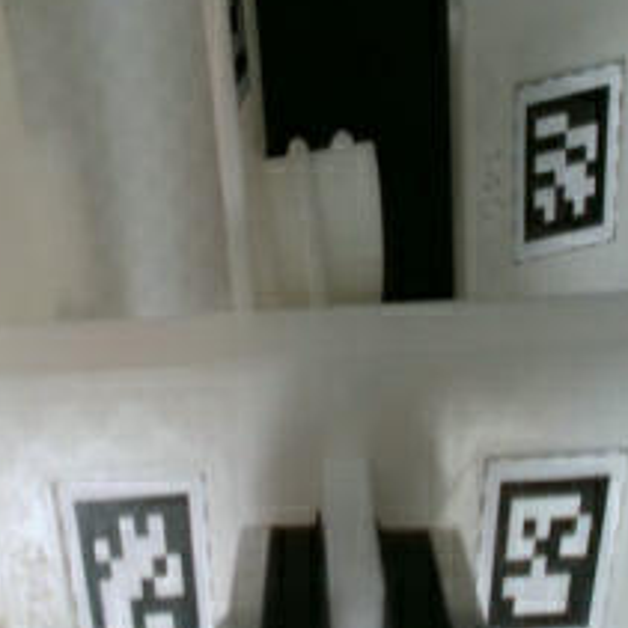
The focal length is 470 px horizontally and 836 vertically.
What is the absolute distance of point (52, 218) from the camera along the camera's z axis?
0.125 metres

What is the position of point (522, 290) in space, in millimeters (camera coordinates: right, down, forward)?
(54, -3, 122)

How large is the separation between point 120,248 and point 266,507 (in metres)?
0.075

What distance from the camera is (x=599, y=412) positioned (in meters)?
0.072

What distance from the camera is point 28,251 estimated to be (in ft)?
0.410

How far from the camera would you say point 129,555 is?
0.077 m

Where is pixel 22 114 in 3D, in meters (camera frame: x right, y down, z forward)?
(-0.074, -0.028, 0.119)

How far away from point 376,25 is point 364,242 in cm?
4.4

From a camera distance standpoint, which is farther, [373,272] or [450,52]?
[450,52]

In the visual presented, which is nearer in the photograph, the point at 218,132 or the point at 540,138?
the point at 218,132

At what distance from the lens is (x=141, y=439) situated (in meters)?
0.073

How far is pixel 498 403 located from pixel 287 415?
1.27 inches

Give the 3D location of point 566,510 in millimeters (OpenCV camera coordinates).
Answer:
(40, 18, 75)

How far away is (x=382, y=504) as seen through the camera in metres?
0.075

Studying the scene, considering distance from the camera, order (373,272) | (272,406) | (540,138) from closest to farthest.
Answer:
1. (272,406)
2. (373,272)
3. (540,138)

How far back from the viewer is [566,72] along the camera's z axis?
111 millimetres

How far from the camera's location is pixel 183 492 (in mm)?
75

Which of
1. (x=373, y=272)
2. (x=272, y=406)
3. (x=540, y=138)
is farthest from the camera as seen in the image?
(x=540, y=138)

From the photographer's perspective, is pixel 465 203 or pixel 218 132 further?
pixel 465 203

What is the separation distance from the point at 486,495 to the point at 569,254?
0.064 m

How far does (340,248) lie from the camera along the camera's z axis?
91mm

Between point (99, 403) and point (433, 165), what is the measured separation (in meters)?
0.089

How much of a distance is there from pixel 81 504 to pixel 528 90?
0.106 m
